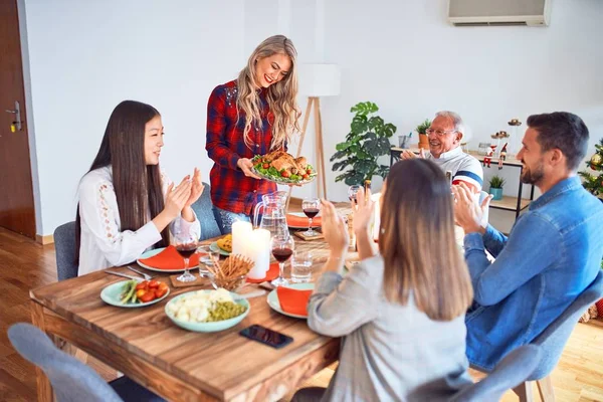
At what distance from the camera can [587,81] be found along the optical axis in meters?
4.52

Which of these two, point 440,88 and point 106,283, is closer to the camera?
point 106,283

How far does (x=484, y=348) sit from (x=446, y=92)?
3.66 m

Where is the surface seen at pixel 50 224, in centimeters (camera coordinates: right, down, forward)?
(-200, 19, 473)

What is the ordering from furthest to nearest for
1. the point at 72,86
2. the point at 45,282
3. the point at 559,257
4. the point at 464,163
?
the point at 72,86, the point at 45,282, the point at 464,163, the point at 559,257

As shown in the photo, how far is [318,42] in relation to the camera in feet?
18.9

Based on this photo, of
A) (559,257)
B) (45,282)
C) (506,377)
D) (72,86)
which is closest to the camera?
(506,377)

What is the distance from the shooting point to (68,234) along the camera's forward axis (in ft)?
7.10

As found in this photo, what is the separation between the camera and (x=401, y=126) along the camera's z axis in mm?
5445

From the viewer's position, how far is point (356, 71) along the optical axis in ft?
18.6

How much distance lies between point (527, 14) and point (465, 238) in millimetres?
3343

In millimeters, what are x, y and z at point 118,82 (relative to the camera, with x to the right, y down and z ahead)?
(-1530, -985, 4938)

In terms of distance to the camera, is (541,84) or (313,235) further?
(541,84)

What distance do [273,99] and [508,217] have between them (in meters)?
2.95

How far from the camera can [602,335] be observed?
3326 mm

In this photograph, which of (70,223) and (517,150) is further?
(517,150)

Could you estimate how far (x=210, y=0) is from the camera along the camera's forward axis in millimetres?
5488

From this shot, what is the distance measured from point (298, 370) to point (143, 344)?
0.37 meters

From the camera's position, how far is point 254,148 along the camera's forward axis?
9.12 feet

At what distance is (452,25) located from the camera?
5043mm

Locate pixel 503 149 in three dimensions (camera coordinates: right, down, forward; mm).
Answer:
(1587, -408, 4660)

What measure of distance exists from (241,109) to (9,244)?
114 inches

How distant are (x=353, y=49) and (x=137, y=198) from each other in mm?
3954
